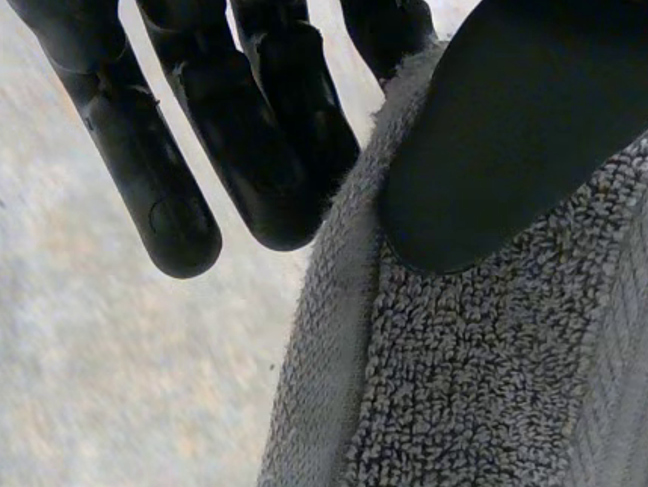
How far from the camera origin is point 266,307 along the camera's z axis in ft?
2.350

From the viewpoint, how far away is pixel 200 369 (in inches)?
27.74

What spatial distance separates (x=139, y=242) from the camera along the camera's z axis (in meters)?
0.703

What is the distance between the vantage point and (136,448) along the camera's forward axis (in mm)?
692

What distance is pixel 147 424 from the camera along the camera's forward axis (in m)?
0.695

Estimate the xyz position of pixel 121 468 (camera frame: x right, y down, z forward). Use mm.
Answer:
(-233, 260, 689)

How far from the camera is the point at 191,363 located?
70.4cm

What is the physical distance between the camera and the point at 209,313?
70.9 centimetres

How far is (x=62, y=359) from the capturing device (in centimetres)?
68.8

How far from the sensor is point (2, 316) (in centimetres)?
68.3

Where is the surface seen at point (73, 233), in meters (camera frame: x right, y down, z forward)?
(-0.287, -0.011, 0.695)

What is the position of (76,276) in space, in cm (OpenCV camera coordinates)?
(-28.4, 3.8, 69.4)
